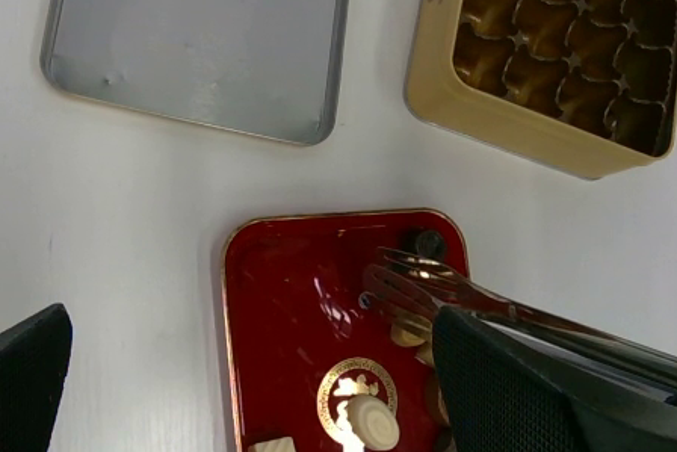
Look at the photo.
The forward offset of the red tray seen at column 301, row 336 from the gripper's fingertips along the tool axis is 117 mm.
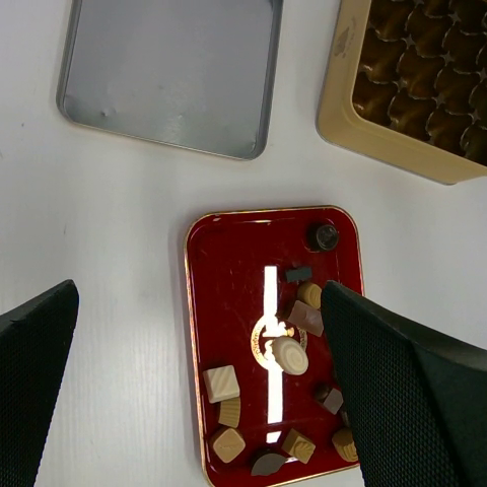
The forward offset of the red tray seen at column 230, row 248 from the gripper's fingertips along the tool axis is 146 mm.
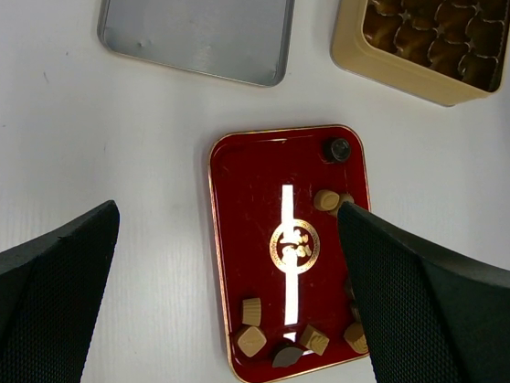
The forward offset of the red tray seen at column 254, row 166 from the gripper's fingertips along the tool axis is 151 mm.
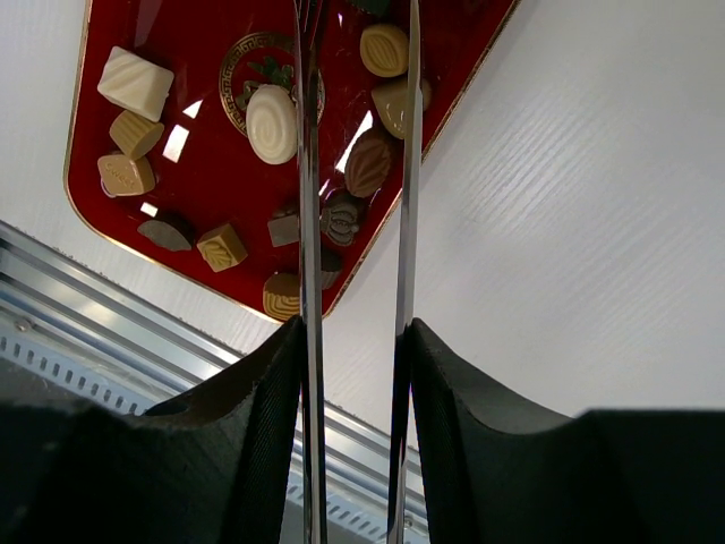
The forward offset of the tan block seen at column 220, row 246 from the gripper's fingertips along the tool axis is 92 mm.
